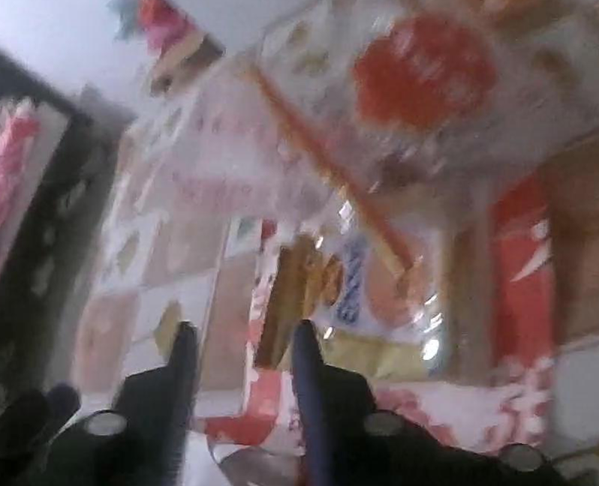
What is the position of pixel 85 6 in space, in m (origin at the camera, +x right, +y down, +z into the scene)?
(-0.874, -0.997, 1.601)

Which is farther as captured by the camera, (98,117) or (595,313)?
(98,117)

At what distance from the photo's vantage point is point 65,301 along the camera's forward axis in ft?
6.161

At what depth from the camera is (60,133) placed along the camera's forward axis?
2.123 metres

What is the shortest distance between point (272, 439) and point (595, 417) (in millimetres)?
169

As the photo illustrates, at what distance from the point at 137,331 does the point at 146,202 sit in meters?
0.174

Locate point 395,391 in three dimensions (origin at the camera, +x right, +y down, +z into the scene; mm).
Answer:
(47, 71, 211)

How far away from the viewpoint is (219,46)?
1110 millimetres

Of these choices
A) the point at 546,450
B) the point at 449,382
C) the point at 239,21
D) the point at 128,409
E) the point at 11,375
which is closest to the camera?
the point at 128,409

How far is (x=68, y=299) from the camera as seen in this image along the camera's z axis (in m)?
1.864

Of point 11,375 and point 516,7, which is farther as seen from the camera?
point 11,375

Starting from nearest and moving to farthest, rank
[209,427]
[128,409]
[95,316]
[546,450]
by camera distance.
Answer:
[128,409] → [546,450] → [209,427] → [95,316]

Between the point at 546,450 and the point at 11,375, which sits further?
the point at 11,375

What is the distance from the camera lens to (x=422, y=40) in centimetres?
22.3

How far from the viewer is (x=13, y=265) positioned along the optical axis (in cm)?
195.7

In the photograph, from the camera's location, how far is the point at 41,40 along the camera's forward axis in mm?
1789

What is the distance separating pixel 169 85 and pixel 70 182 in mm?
1271

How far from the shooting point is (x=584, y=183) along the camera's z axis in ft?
0.662

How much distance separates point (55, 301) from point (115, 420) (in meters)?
2.190

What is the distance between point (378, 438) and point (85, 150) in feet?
8.328

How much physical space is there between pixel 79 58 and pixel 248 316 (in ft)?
6.787

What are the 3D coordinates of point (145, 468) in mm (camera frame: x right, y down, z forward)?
(-27, 42, 75)

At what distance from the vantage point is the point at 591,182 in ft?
0.653
